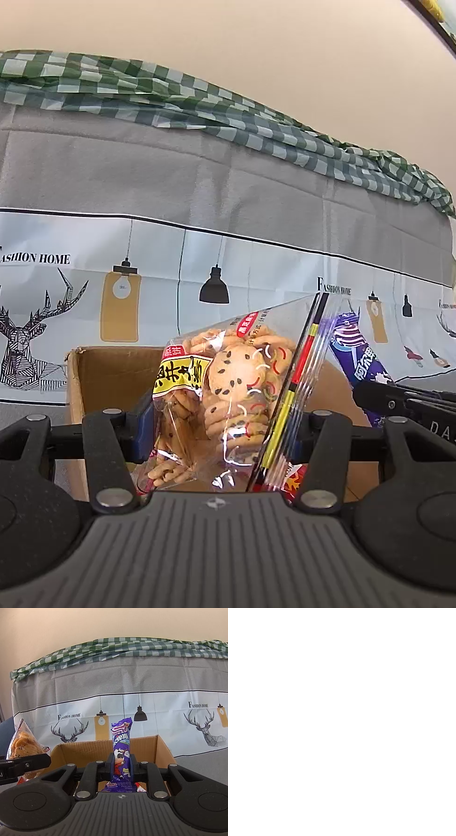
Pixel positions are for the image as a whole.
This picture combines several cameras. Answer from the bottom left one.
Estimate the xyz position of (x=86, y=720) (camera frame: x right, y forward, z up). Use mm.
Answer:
(-118, 556, 4)

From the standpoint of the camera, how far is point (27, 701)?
1.891 ft

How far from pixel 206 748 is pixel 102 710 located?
0.465 meters

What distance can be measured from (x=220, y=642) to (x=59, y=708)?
1.051m

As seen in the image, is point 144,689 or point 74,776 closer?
point 74,776

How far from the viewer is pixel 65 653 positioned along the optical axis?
0.520 meters

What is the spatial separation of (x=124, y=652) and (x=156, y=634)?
0.310m

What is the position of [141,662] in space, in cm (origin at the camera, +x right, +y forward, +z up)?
(12.3, 53.9, 27.0)

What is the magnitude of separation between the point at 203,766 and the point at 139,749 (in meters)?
0.234

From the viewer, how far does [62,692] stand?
1.873 ft

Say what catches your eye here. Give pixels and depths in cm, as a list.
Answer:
- open cardboard box (106, 748): 33.8 cm
- thin purple candy bar (121, 748): 14.2 cm

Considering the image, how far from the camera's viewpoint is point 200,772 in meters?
0.319

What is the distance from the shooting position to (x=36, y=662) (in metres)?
0.510

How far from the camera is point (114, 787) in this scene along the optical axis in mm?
110

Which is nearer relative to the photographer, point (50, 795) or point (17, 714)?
point (50, 795)

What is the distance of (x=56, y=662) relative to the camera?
53.4 centimetres

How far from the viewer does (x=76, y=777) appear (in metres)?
0.083

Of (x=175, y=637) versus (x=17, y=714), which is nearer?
(x=17, y=714)
